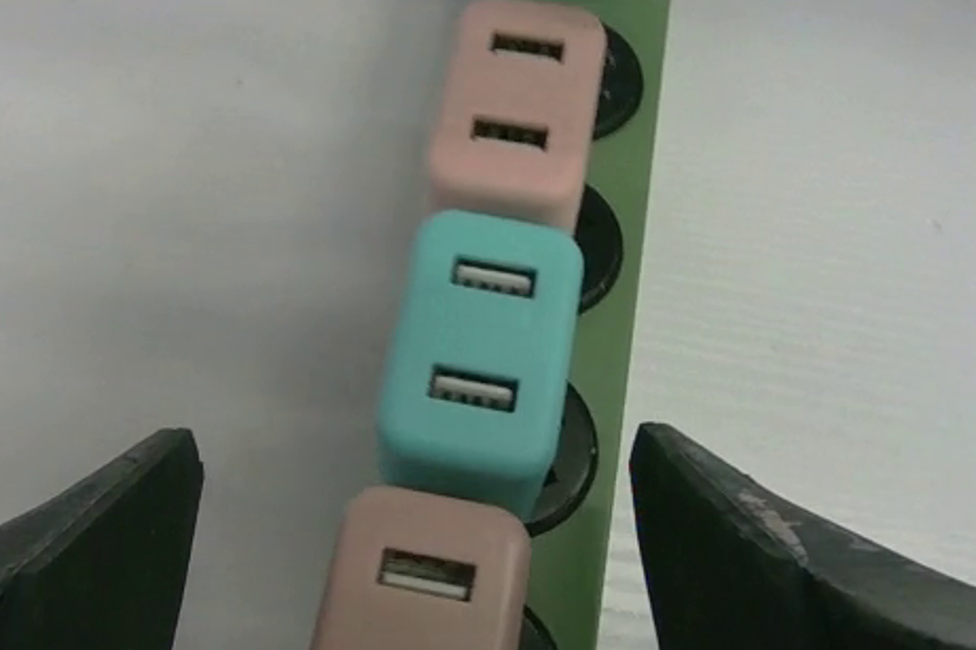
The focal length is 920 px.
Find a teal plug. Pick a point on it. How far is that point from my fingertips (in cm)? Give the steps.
Where the fingertips would meet: at (415, 445), depth ≈ 14.9 cm
Teal plug: at (483, 337), depth ≈ 13.0 cm
Forward = object depth − fingertip depth = 13.0 − 14.9 = -1.9 cm
Right of the fingertips ≈ 1.0 cm
Down from the fingertips ≈ -1.8 cm
Straight-line distance = √(forward² + right² + down²) = √((-1.9)² + 1.0² + (-1.8)²) = 2.8 cm
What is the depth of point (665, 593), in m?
0.13
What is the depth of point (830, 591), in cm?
8.2
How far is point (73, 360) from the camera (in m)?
0.21
